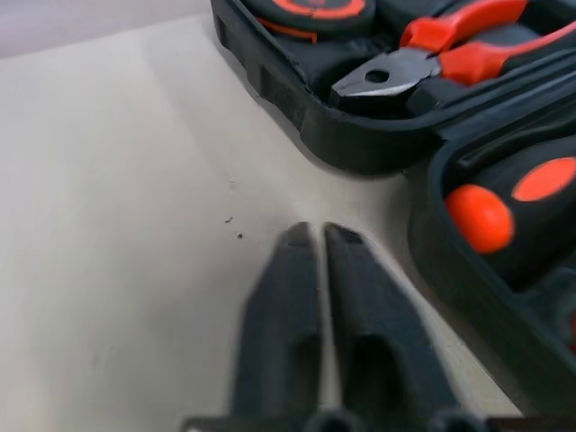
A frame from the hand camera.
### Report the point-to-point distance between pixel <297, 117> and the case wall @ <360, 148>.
About 1.3 inches.

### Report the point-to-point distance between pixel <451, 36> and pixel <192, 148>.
About 4.8 inches.

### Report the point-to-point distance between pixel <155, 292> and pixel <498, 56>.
About 6.2 inches.

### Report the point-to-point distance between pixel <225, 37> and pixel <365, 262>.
About 6.0 inches.

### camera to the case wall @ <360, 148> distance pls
About 5.0 inches.

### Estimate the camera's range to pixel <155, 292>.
About 4.2 inches.

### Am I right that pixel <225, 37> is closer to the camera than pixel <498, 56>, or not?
No.

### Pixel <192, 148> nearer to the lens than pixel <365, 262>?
No.

